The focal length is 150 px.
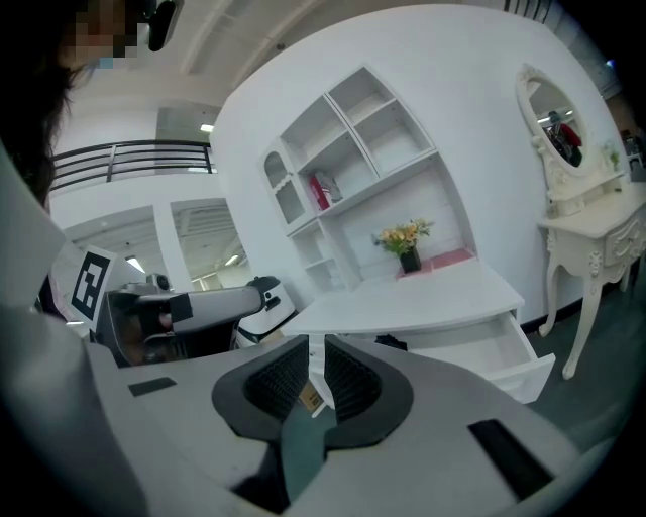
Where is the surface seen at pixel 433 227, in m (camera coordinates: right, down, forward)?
(0.647, -0.181, 0.755)

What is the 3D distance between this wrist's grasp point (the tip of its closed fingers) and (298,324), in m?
0.740

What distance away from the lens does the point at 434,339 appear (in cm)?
42.8

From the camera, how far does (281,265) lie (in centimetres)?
155.9

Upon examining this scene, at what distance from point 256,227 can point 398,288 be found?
4.971 feet

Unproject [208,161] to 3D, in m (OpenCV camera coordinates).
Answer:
(-1.805, -1.567, 1.852)

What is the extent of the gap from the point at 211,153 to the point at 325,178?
8.071ft

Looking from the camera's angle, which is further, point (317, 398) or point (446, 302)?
point (317, 398)

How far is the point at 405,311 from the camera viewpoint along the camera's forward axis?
1.591 feet

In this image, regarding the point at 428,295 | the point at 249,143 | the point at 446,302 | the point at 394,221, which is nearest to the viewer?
the point at 446,302

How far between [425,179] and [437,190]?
92 mm

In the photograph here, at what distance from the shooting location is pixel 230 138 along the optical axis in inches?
58.57

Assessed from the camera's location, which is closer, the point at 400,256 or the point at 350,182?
the point at 400,256

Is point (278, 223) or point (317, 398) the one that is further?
point (278, 223)

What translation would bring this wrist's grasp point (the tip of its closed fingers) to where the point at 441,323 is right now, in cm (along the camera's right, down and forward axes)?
(34.9, 13.1, 24.3)

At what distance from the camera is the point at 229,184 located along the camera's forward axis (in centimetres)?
170.5

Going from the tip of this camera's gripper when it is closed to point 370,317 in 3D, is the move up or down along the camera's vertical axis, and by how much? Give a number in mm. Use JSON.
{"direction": "down", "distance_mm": 174}

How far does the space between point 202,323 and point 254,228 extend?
1.717 m

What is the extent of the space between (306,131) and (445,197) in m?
1.009

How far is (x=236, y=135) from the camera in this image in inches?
55.62

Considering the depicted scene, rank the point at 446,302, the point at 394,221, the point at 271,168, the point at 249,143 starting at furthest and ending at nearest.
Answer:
1. the point at 249,143
2. the point at 271,168
3. the point at 394,221
4. the point at 446,302

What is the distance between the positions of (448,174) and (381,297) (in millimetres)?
641

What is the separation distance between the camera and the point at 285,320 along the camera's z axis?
1.259 m

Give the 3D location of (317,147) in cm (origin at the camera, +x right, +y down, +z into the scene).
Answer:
(-3.0, -83.4, 99.4)

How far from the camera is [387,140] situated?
2.458ft

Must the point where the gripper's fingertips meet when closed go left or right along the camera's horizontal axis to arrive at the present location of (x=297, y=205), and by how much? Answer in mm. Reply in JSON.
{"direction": "left", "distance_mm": 149}

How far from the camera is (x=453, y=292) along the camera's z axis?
1.421 ft
